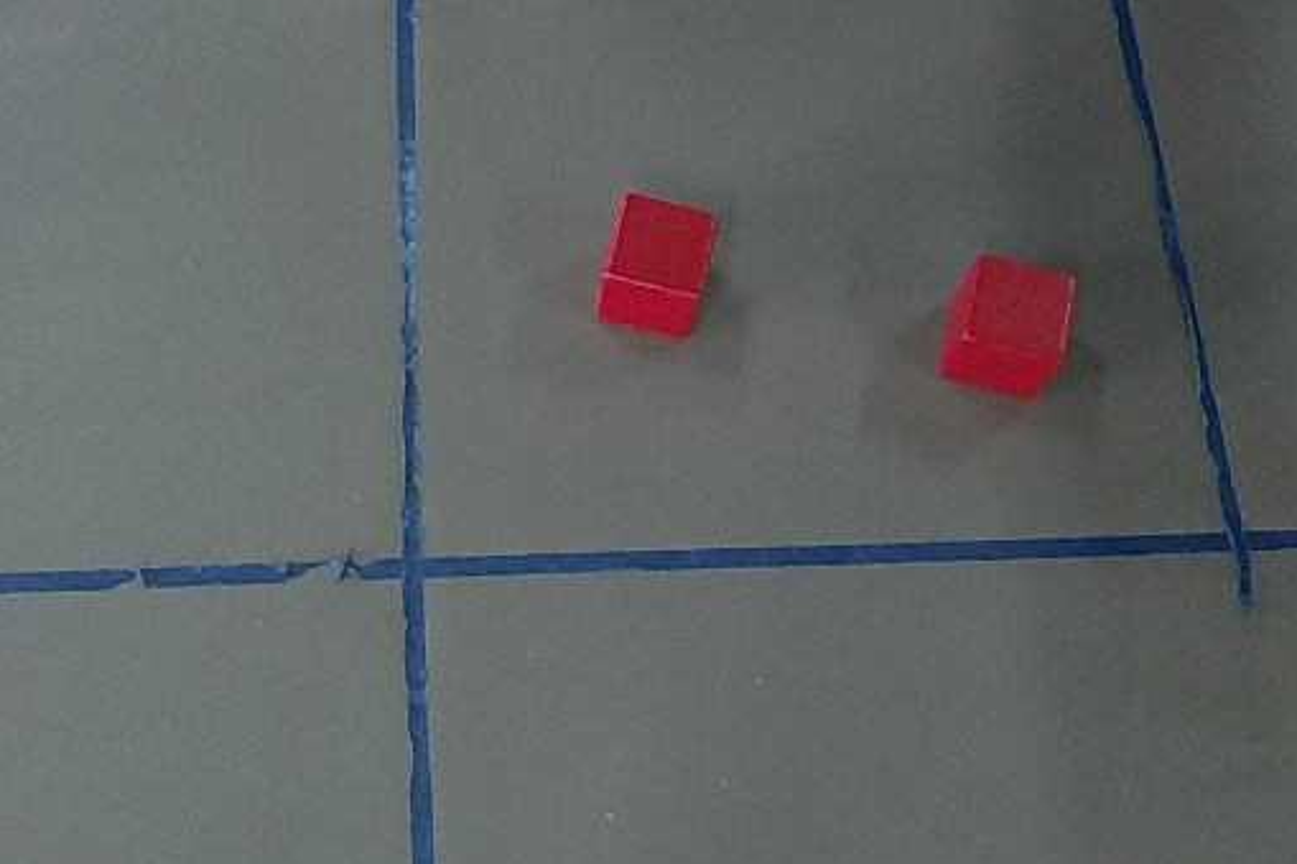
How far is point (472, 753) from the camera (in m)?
0.801
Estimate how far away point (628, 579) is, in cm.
84.0
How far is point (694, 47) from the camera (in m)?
0.965
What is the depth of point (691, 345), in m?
0.887
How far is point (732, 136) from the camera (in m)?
0.940
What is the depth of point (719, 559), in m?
0.841
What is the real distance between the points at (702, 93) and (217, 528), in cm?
35.0
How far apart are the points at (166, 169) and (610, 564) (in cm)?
31.0
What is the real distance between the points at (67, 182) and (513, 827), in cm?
40.2
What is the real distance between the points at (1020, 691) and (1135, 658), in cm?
6.2
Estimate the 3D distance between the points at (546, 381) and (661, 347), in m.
0.061
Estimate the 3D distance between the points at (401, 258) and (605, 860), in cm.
31.6
